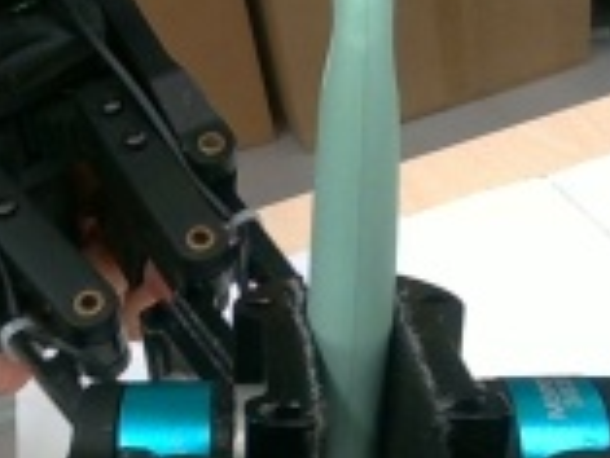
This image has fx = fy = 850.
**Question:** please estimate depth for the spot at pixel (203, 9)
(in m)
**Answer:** Approx. 1.881 m

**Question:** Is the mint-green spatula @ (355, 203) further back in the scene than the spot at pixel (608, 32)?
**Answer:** No

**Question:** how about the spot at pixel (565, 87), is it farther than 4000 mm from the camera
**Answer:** No

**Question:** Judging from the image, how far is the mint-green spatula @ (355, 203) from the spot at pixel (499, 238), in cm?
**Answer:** Approx. 46.1 cm

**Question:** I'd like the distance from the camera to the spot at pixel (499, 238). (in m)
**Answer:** Approx. 0.538 m

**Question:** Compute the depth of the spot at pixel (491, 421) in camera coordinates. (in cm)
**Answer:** Approx. 7.8 cm

